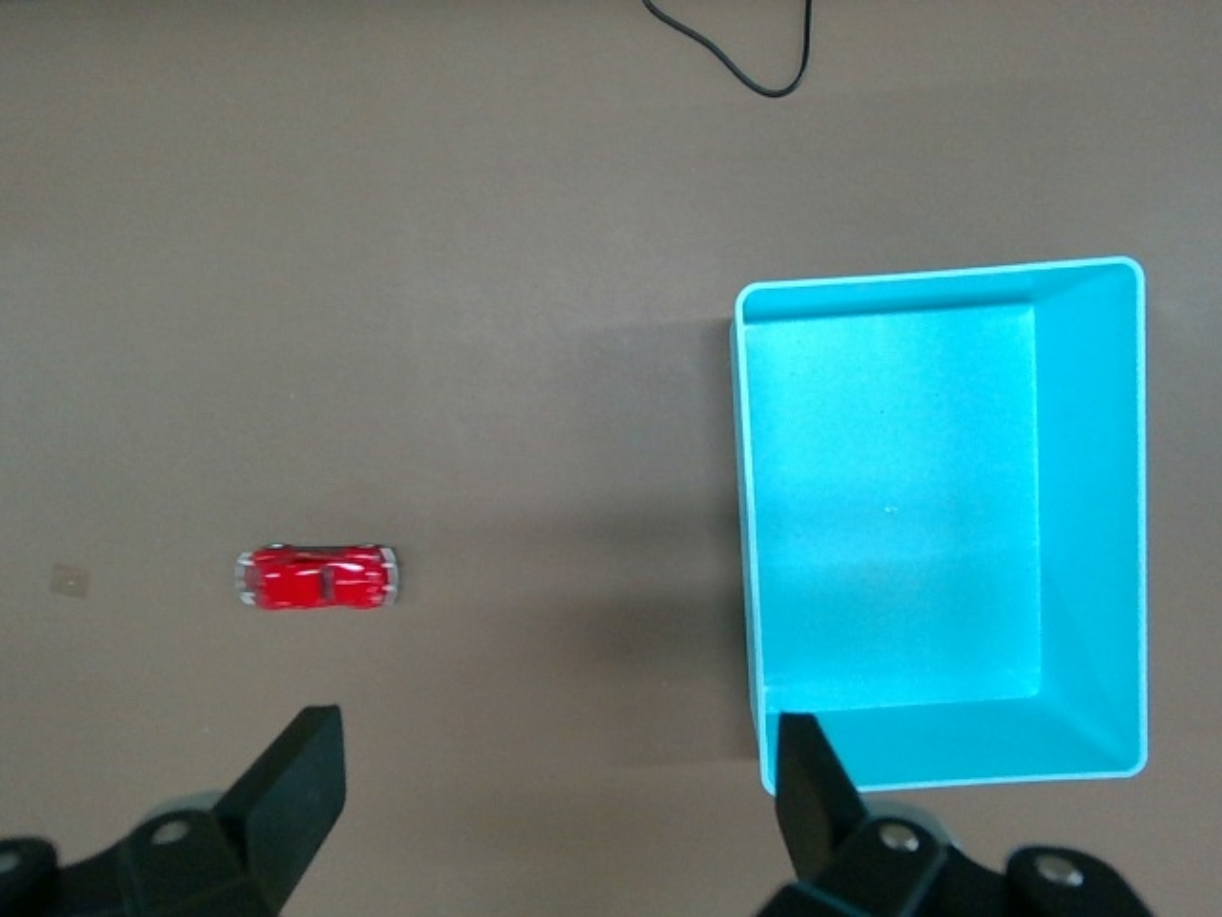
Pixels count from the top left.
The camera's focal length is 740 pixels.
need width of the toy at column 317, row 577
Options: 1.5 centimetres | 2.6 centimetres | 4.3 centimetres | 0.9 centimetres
4.3 centimetres
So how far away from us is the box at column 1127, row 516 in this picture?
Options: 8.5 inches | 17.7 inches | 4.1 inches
17.7 inches
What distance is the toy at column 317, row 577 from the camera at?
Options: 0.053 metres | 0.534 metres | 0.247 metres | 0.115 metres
0.534 metres
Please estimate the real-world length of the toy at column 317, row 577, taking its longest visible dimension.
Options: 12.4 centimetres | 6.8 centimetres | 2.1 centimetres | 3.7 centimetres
12.4 centimetres
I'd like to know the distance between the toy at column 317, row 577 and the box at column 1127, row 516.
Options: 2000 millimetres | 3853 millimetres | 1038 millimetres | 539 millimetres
539 millimetres
